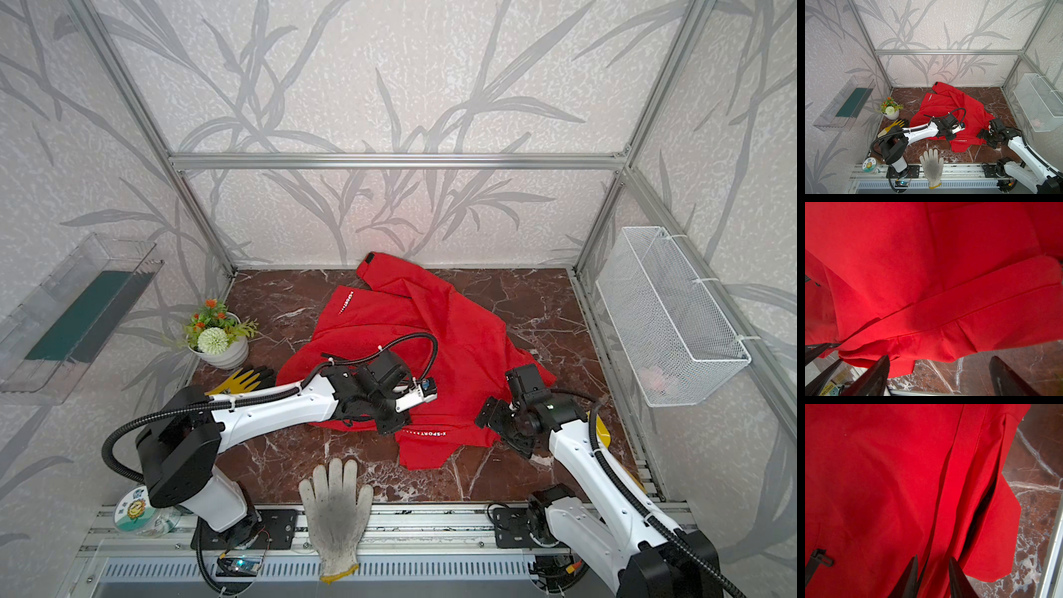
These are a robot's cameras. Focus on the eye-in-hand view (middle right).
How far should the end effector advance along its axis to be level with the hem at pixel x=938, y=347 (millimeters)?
10 mm
